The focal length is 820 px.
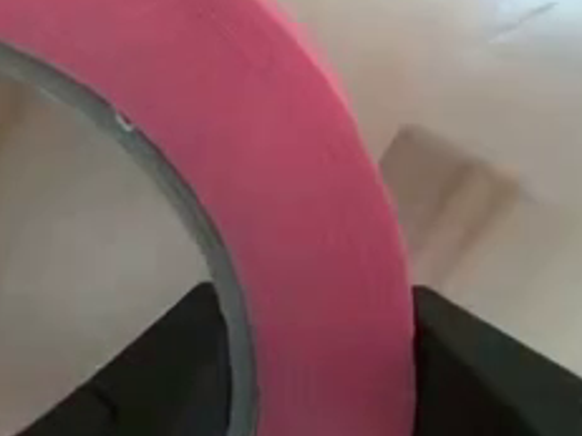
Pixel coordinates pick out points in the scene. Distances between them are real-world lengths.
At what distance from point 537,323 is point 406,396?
4.4cm

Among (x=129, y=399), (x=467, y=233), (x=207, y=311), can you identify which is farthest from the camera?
(x=467, y=233)

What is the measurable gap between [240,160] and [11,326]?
59 millimetres

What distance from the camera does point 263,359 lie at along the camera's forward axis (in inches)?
3.43

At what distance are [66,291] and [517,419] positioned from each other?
72 mm

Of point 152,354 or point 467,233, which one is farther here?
point 467,233

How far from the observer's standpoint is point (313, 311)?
0.086m

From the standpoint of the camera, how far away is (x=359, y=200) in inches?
3.30

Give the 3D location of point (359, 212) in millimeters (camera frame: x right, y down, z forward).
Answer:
(7, -1, 84)

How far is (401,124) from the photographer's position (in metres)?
0.114

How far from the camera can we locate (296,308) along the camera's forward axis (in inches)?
3.37

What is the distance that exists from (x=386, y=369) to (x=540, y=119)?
46 mm

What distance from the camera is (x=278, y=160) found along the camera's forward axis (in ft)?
0.266

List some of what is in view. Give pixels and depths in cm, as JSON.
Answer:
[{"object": "pink roll", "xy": [311, 265], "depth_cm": 8.5}]

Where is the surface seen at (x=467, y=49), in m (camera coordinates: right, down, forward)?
(0.024, -0.023, 0.111)

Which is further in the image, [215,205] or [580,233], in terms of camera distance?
[580,233]

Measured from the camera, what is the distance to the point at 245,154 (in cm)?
8.0

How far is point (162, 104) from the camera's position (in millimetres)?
78
